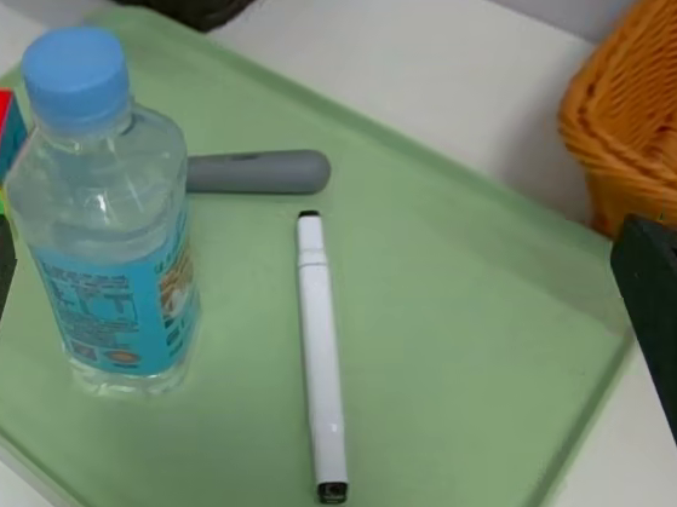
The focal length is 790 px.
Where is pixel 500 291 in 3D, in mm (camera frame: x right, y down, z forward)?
(81, 19, 412)

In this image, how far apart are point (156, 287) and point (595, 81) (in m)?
0.230

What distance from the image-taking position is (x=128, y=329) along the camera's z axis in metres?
0.307

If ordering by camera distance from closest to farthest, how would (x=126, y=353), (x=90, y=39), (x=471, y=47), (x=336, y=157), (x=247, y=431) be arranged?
(x=90, y=39)
(x=126, y=353)
(x=247, y=431)
(x=336, y=157)
(x=471, y=47)

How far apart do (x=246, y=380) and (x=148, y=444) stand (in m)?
0.055

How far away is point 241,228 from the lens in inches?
16.65

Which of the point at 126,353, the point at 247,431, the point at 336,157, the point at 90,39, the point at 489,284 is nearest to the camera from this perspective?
the point at 90,39

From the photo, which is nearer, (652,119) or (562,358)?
(562,358)

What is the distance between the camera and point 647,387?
387 millimetres

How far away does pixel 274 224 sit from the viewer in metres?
0.426

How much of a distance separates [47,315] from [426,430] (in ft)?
0.629

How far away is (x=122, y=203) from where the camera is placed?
263 mm

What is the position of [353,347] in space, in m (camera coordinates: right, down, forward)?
(0.006, 0.046, 0.383)

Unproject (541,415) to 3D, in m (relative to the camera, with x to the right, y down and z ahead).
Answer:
(0.092, 0.075, 0.371)

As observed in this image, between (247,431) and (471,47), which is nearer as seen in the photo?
(247,431)

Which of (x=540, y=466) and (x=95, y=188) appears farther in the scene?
(x=540, y=466)

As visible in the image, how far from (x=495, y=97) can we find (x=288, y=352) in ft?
0.754

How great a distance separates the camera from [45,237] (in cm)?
26.7

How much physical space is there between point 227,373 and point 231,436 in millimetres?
32

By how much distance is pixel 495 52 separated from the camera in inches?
21.15

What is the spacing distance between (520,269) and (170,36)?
268mm

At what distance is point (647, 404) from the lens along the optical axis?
15.01 inches

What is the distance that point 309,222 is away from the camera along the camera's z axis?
16.13 inches
